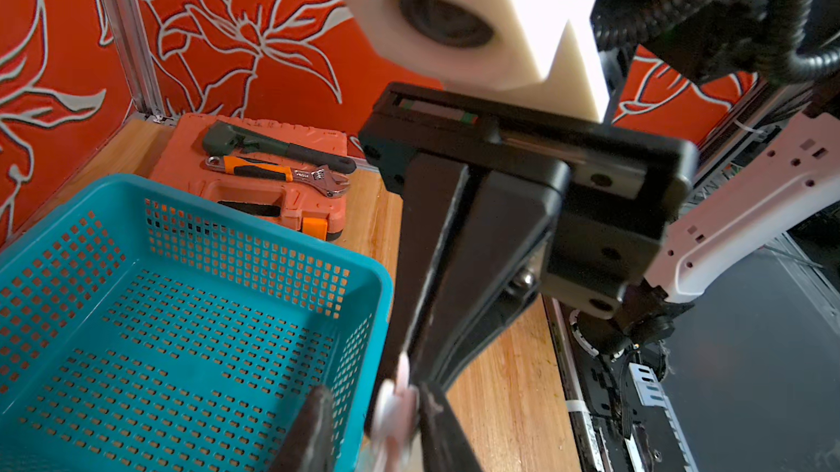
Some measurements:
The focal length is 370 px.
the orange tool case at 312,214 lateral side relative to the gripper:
Left.
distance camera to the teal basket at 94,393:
37 cm.
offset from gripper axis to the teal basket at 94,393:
28 cm left, then 24 cm down.
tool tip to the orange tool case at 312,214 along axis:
38 cm.
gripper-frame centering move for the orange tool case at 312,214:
9 cm left, then 17 cm down.
